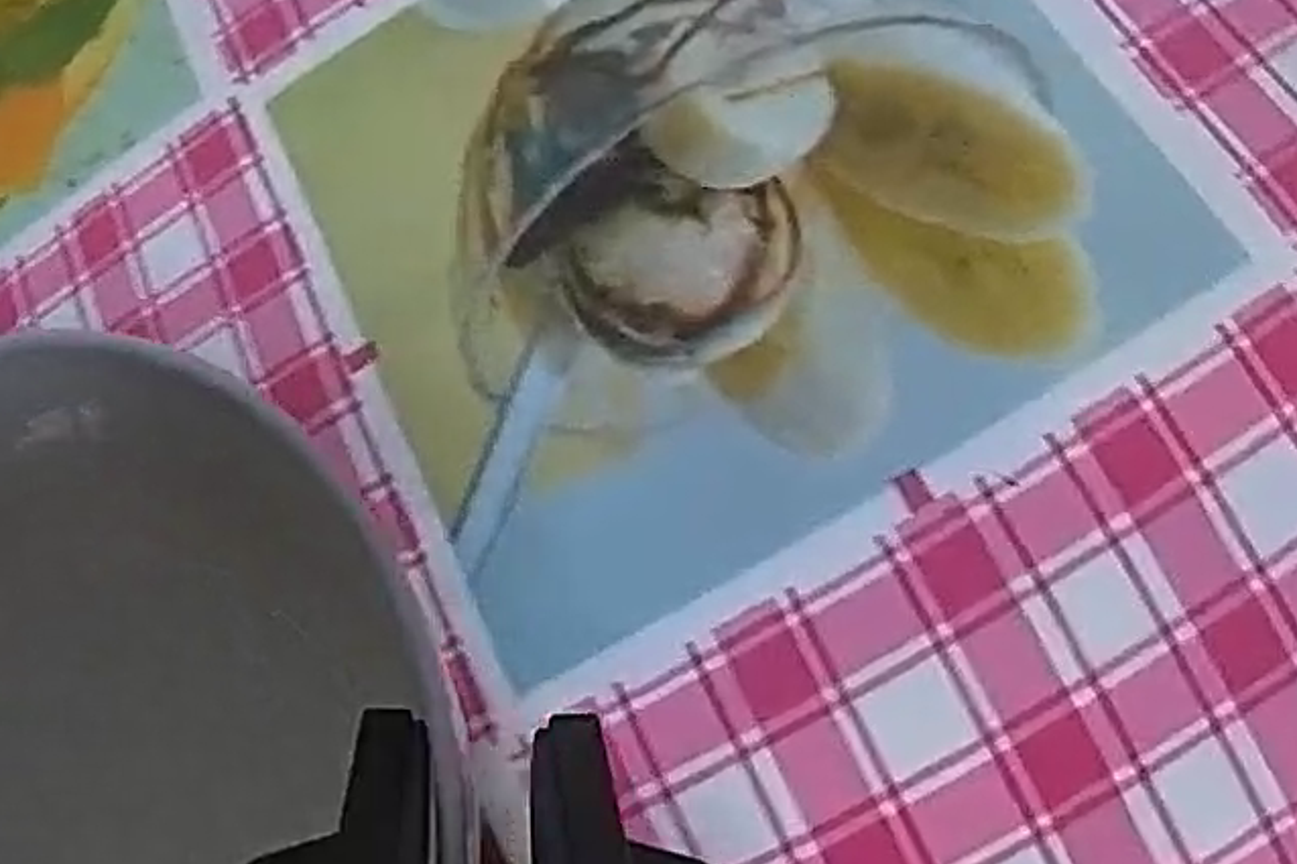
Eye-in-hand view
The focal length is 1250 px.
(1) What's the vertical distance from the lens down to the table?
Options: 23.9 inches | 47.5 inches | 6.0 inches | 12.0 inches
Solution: 6.0 inches
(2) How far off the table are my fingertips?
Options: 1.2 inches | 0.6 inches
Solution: 1.2 inches
